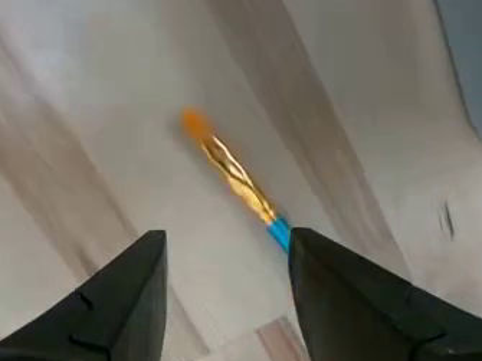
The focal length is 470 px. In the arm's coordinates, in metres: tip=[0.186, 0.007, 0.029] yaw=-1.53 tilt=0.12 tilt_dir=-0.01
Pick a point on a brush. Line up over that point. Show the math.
Brush: pixel (235, 179)
Spot straight below the gripper: (226, 203)
Error right in the picture ≈ 0.003 m
Error up in the picture ≈ 0.009 m
Picture right, in the arm's axes = (cos(yaw), sin(yaw)) = (cos(-1.53), sin(-1.53)) = (0.041, -0.999)
Picture up, in the arm's axes = (-sin(yaw), cos(yaw)) = (0.999, 0.041)
Move = error right * picture right + error up * picture up = 0.003 * (0.041, -0.999) + 0.009 * (0.999, 0.041) = (0.009, -0.003) m
Target = tip + move = (0.186, 0.007) + (0.009, -0.003) = (0.195, 0.004) m
Distance to move = sqrt(0.009^2 + (-0.003)^2) = 0.009 m
Lined up before the move (within 0.02 m)? 0.009 < 0.02, so yes
